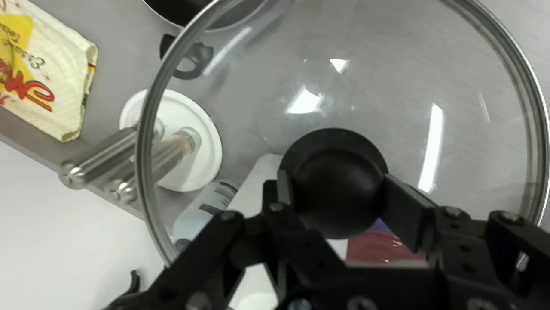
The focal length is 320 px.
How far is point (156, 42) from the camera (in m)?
0.586
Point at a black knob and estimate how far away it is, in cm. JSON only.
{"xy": [340, 172], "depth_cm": 15.4}
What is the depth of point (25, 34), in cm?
64.5
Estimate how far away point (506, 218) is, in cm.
11.7
